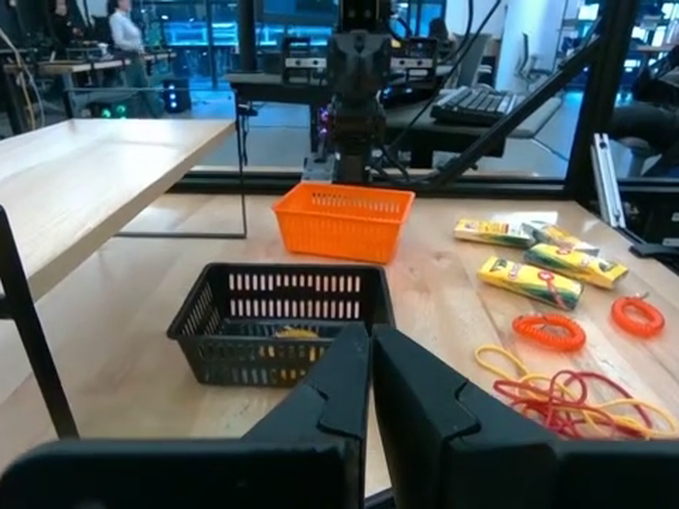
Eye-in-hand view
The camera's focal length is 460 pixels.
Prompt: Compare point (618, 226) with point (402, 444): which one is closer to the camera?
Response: Going with point (402, 444).

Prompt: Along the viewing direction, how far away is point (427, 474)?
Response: Approximately 2.7 inches.

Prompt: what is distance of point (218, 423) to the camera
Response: About 12.1 inches.

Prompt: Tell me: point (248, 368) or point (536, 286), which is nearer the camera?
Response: point (248, 368)

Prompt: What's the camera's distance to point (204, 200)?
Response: It's 29.1 inches away.

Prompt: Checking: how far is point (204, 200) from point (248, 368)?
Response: That's roughly 18.7 inches.

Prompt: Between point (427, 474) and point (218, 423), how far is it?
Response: I get 10.7 inches.

